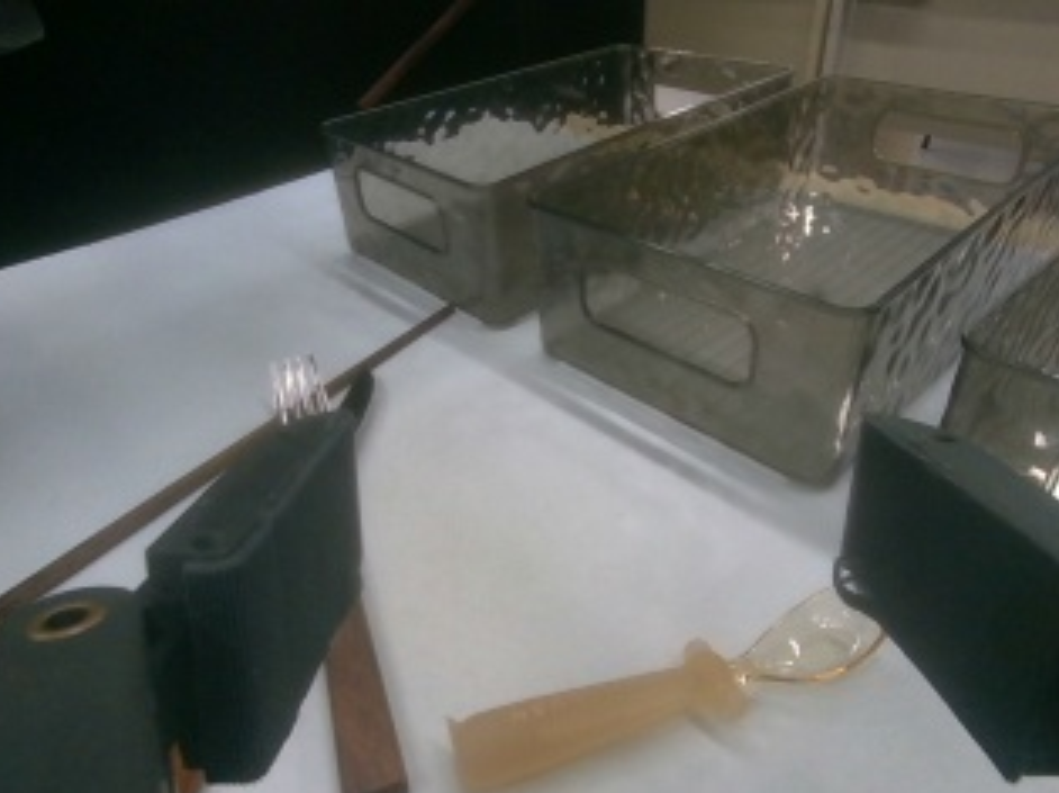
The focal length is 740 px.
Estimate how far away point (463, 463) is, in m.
0.295
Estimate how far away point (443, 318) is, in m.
0.387
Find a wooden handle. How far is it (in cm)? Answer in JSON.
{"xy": [534, 733], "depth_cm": 18.7}
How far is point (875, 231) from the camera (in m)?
0.438
